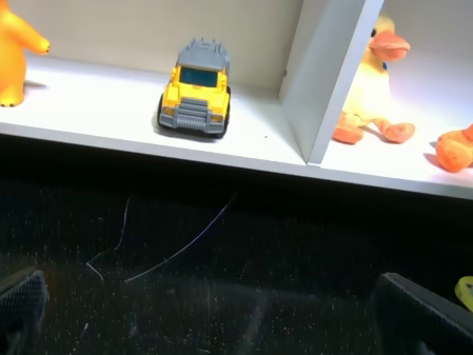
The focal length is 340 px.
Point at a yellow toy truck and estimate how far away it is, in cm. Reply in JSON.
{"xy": [194, 103], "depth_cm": 29.9}
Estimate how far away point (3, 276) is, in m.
0.274
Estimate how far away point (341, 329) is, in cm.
27.8
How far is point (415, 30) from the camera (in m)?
0.370
